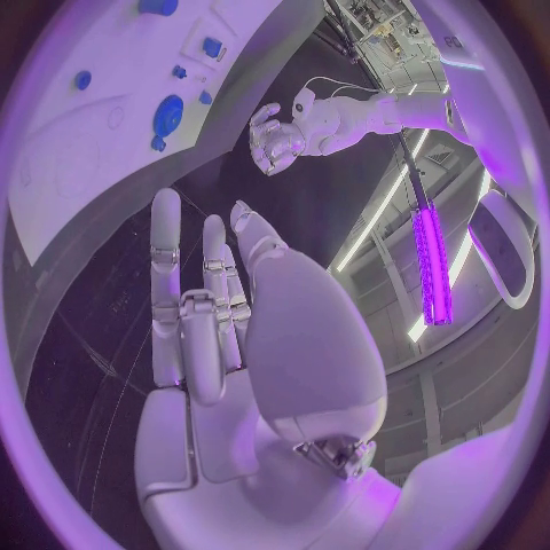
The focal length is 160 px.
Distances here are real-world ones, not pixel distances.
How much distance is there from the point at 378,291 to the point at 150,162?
3076 millimetres

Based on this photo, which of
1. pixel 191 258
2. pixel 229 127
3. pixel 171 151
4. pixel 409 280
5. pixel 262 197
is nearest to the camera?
pixel 171 151

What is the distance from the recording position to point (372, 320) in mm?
2269

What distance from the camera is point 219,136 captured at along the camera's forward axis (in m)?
0.456

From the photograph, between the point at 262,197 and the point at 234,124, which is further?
the point at 262,197

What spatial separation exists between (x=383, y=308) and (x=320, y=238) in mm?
1906

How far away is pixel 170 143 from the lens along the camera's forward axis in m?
0.231

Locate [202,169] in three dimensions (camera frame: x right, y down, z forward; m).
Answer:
(-0.427, -0.531, 0.839)

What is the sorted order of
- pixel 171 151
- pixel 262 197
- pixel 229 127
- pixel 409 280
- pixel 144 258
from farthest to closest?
pixel 409 280, pixel 262 197, pixel 144 258, pixel 229 127, pixel 171 151

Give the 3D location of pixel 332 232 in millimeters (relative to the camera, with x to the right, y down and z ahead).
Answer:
(562, -303, 1305)

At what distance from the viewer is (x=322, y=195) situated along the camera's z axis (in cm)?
114.3

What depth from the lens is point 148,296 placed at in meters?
0.632

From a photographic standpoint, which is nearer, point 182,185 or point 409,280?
point 182,185

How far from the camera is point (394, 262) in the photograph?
215.9 centimetres

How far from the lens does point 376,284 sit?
241.5 centimetres

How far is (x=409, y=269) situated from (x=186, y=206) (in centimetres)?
310.8

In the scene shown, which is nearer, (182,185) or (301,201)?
(182,185)

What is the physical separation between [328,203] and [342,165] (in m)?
0.282

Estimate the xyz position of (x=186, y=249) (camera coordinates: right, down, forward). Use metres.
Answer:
(-0.480, -0.115, 0.809)

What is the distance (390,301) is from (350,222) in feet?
5.673

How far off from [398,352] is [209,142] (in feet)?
8.973

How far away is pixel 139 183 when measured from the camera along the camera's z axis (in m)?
0.215

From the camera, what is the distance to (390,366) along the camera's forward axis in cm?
168.8
